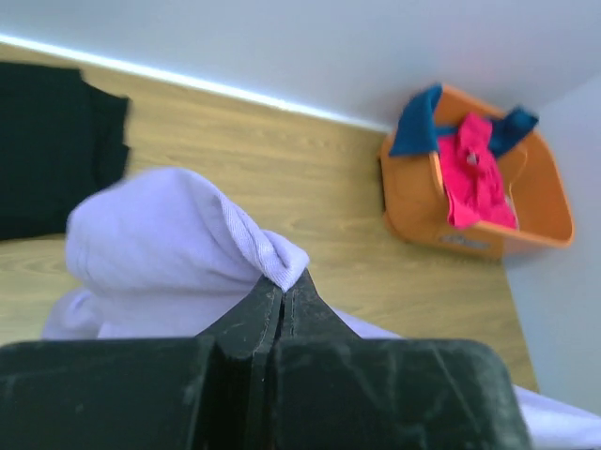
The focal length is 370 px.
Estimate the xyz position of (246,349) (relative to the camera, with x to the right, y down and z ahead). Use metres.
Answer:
(-0.010, 0.022, 0.067)

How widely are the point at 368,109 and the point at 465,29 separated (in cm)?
22.3

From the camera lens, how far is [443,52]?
0.631 metres

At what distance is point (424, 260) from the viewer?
0.738 meters

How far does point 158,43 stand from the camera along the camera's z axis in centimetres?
54.4

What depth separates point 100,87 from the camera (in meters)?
0.540

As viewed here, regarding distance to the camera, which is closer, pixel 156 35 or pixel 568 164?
pixel 156 35

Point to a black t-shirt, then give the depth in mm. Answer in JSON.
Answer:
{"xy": [52, 141], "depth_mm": 452}

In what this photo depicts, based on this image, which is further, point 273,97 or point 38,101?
point 273,97

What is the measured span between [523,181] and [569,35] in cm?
30.9

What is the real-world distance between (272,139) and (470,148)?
405 millimetres

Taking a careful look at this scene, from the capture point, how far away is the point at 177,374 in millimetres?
32

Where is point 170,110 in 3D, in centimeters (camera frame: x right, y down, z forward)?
(-21.1, -19.1, 58.1)

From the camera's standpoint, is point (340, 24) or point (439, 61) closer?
point (340, 24)

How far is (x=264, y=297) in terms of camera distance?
104mm

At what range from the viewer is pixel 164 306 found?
19.7cm

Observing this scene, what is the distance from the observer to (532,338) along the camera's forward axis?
818mm

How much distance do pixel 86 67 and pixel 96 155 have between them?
0.164 m
